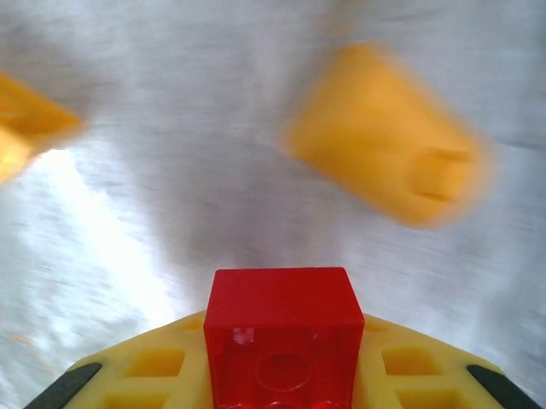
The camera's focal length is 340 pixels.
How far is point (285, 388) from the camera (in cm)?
6.7
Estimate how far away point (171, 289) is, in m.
0.111
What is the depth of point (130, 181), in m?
0.096
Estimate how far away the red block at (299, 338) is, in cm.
6.6
